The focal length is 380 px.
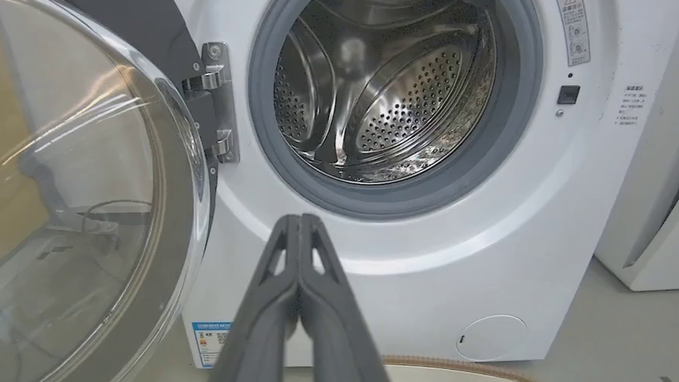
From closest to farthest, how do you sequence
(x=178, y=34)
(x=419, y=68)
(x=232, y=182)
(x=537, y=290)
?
(x=178, y=34) < (x=232, y=182) < (x=537, y=290) < (x=419, y=68)

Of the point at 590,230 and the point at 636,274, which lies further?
the point at 636,274

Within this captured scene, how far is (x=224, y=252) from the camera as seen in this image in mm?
504

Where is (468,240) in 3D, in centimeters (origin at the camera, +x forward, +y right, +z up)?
(54.2, 18.0, -7.1)

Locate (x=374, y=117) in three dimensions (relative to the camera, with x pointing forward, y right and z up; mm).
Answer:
(827, 72, 157)

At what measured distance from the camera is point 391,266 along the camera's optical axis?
1.788 ft

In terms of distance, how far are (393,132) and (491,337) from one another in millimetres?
427

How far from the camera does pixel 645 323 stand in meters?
0.78

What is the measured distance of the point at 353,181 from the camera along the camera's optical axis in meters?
0.53

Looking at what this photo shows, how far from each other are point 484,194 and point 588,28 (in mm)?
219

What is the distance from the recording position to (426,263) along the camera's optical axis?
21.41 inches

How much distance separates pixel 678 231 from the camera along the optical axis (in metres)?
0.76

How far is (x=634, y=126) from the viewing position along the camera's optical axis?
0.47 metres

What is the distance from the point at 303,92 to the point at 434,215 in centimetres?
41.7

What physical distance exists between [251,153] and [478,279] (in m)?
0.37

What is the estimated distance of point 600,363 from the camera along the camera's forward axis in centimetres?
69.1

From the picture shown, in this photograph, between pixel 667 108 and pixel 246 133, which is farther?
pixel 667 108

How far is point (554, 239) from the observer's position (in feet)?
1.75

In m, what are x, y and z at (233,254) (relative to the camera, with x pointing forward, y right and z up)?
(0.506, -0.147, -0.088)

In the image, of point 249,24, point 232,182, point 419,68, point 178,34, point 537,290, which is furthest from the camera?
point 419,68

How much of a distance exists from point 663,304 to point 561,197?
1.878 ft

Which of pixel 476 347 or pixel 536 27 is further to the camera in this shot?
pixel 476 347

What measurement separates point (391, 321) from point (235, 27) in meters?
0.47
